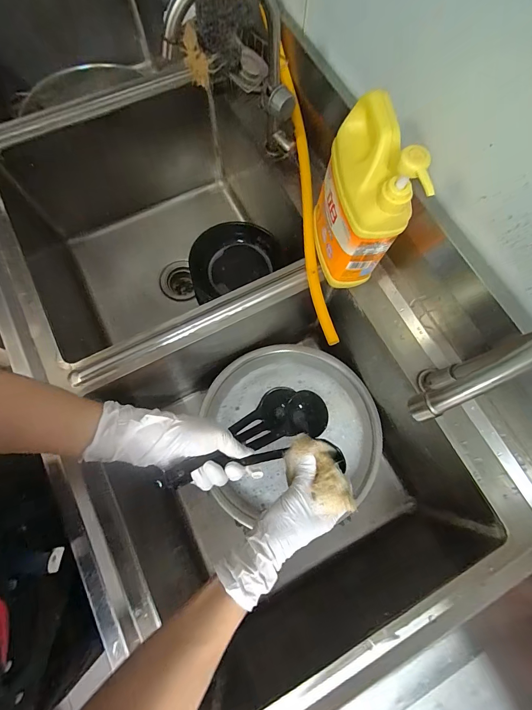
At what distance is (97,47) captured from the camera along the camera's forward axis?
1014 millimetres

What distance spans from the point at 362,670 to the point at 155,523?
0.393m

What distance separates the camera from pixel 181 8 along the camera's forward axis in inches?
15.51

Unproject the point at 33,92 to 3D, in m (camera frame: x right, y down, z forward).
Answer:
(-0.639, -0.721, 0.910)

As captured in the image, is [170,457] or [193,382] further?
[193,382]

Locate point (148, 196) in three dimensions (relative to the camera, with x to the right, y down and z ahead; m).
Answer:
(-0.344, -0.464, 0.971)

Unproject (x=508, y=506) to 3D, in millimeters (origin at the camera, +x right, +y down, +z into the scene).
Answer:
(328, 205, 448)

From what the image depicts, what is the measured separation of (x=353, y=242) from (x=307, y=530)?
1.120 ft

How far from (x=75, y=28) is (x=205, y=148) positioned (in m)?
0.601

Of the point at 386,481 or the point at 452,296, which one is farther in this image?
the point at 386,481

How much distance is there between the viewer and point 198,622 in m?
0.310

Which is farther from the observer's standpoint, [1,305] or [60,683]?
[1,305]

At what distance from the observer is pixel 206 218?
2.961 feet

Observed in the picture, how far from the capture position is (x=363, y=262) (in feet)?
1.486

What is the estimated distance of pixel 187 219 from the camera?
0.897 meters

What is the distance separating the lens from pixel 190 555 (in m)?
0.593

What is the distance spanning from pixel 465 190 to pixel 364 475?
509mm

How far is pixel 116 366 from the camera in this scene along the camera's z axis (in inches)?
19.58

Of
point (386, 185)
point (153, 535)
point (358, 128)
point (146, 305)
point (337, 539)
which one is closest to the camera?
point (386, 185)

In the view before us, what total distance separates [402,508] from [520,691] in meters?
0.295

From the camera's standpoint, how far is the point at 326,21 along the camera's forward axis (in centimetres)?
49.8

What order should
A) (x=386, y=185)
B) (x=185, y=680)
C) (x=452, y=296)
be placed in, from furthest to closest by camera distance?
1. (x=452, y=296)
2. (x=386, y=185)
3. (x=185, y=680)

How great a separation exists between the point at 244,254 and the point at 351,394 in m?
0.377
